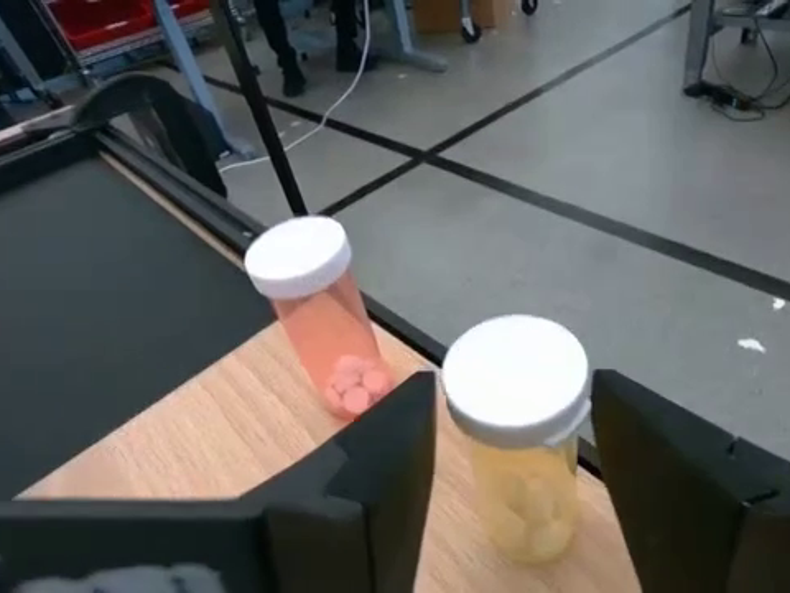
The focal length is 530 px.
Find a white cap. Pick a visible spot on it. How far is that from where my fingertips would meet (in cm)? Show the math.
Where the fingertips would meet: at (512, 390), depth ≈ 10.9 cm
White cap: at (515, 376), depth ≈ 9.7 cm
Ahead = object depth - fingertip depth = 9.7 - 10.9 = -1.2 cm
Right of the fingertips ≈ -0.1 cm
Down from the fingertips ≈ -0.4 cm
Distance = √(ahead² + right² + down²) = √((-1.2)² + (-0.1)² + (-0.4)²) = 1.3 cm
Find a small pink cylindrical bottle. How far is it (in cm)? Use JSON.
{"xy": [297, 261], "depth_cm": 13.5}
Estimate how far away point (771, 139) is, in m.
1.96
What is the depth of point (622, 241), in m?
1.64
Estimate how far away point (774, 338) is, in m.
1.29
